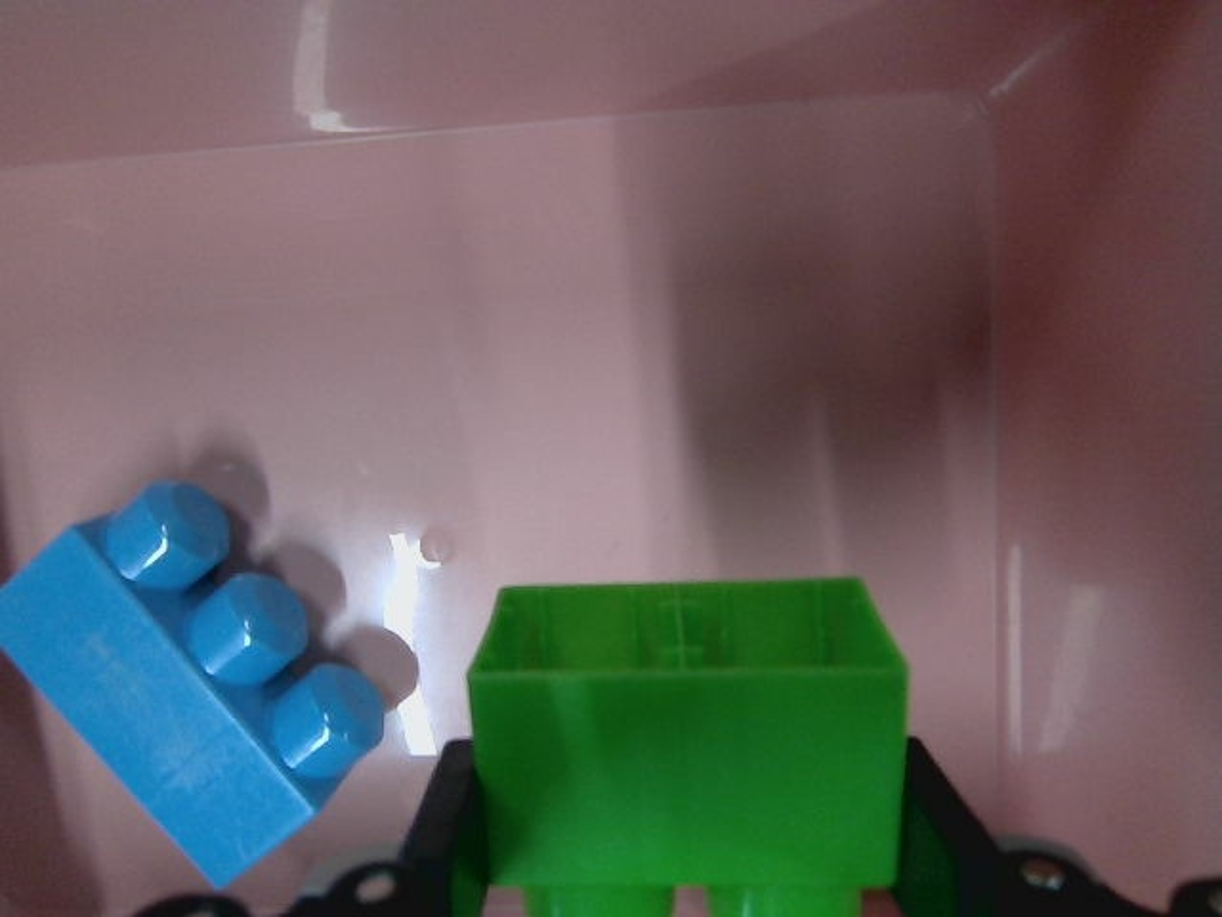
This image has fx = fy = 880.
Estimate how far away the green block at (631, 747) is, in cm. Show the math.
Real span ~ 6.3 cm
Edges: (476, 747), (904, 747)
Span in pixels = 904 - 476 = 428 px
Distance = focal length * real span / span in pixels = 880 * 6.3 / 428 = 13.0 cm
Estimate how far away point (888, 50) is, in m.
0.20
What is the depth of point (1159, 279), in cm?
16.6
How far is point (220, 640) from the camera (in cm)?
22.6
